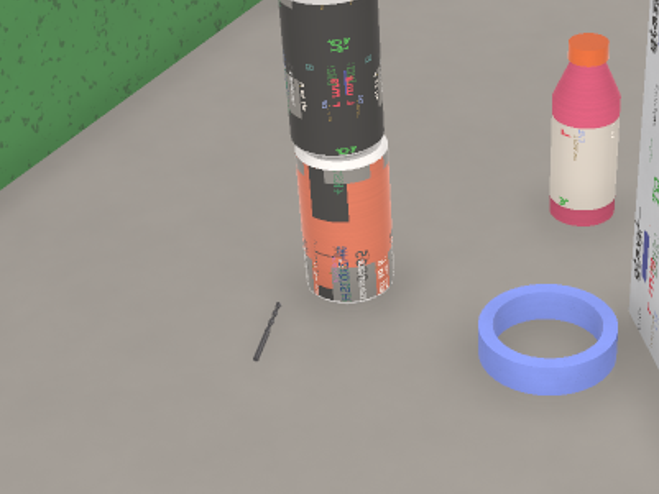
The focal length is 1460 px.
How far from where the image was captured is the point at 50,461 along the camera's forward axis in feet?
3.119

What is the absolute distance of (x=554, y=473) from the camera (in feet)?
2.985

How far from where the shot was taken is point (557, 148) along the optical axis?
111.5cm

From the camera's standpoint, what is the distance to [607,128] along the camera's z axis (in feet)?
3.592

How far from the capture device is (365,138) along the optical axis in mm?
1003

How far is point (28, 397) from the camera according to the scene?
3.304 feet

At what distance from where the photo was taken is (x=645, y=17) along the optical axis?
144.2 cm

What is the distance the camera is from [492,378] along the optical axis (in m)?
0.992

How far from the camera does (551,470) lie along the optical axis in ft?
2.994
